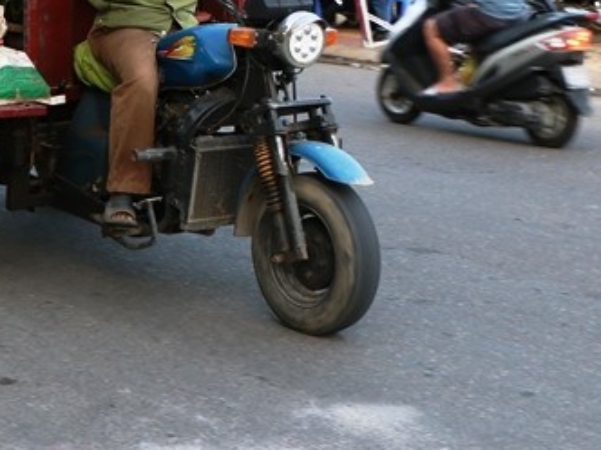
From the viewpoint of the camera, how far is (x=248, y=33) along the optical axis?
5850 millimetres

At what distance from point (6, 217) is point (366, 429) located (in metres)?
3.40

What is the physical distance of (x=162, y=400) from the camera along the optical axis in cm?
523

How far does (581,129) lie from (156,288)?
5.71 metres

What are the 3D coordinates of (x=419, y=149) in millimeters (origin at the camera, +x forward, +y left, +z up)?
(10507, -774, 497)

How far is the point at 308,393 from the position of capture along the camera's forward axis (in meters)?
5.35

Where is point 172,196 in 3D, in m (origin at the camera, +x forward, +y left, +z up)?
(6.15, 0.49, 0.11)

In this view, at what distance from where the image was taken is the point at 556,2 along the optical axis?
680 inches

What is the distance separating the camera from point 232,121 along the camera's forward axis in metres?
6.18

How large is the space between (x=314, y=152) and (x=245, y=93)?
15.8 inches

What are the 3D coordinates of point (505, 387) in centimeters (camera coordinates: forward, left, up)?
(545, -69, -55)

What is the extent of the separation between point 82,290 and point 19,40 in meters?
1.05

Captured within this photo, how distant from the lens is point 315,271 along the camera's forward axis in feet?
19.5

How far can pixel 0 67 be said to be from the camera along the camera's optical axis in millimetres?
6299

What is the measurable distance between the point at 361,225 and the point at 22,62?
1.60m

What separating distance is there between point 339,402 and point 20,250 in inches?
98.0

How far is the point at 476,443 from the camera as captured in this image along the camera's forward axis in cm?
491

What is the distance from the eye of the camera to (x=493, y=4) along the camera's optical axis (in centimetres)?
1103
